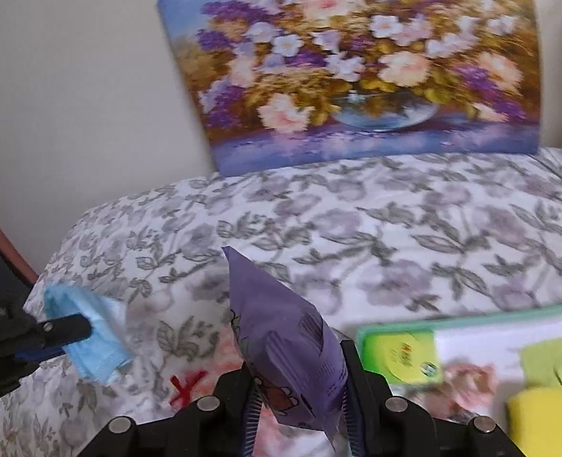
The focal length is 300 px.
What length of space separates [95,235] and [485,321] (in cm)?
73.3

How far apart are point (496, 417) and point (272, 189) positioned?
43.1 cm

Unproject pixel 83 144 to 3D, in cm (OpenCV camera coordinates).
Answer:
(-51.0, -23.5, 62.8)

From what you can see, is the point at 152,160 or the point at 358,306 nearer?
the point at 358,306

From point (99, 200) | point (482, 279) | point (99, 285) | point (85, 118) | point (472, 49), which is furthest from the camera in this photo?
point (99, 200)

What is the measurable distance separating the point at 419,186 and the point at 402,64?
0.191 meters

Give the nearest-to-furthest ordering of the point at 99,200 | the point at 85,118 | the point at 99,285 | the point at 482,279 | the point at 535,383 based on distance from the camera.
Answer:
the point at 535,383 < the point at 482,279 < the point at 99,285 < the point at 85,118 < the point at 99,200

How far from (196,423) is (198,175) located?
62.0 cm

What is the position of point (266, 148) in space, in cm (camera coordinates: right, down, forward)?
(-2.5, -14.1, 51.0)

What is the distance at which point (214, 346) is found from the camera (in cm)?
29.8

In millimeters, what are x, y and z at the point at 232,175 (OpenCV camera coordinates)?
(-92, -102, 558)

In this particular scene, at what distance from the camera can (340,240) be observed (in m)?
0.352

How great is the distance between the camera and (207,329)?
1.041 feet

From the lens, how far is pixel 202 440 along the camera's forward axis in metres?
0.058

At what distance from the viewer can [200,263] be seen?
1.328 ft

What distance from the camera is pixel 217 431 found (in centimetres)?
6.5

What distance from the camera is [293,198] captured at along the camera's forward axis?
1.466 feet

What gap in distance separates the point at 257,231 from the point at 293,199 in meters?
0.074

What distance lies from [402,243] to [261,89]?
12.75 inches

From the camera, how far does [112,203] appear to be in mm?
693

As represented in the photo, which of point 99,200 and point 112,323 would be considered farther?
point 99,200

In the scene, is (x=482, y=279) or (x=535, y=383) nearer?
(x=535, y=383)

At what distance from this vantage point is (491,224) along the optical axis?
0.302 m
